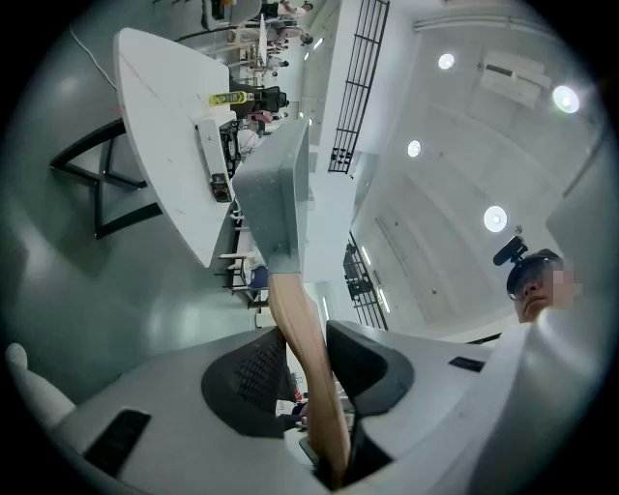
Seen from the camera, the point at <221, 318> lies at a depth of seven feet.
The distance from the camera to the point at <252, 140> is five feet.
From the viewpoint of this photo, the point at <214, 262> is seven feet away.
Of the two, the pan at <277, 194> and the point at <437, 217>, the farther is the point at <437, 217>.
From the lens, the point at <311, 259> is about ten feet away.
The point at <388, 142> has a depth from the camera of fifteen feet.
